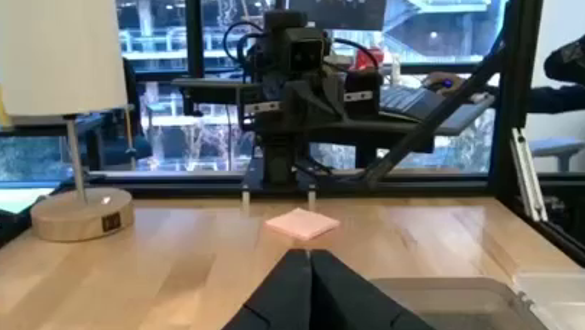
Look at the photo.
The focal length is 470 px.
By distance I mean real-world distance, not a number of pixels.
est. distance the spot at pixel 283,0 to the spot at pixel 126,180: 52.1 cm.
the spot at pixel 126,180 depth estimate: 81.7 cm.
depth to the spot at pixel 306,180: 80.6 cm.
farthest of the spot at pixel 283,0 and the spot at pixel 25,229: The spot at pixel 283,0.
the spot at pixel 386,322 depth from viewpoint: 6.9 cm.
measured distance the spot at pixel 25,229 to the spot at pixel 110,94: 23.7 cm.
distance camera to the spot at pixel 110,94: 60.6 cm.
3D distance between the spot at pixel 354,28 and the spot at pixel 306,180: 66.4 cm.
